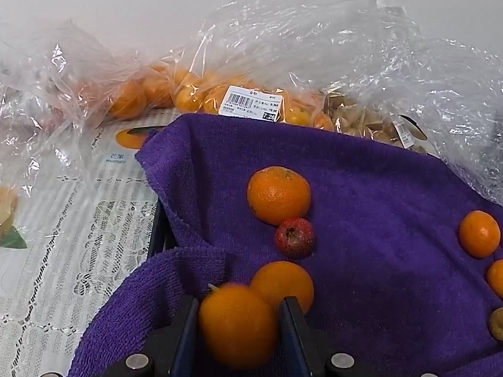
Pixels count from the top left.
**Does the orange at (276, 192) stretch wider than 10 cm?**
nope

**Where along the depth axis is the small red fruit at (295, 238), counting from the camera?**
~17.0 cm

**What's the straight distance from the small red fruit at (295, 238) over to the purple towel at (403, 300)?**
~8.5 cm

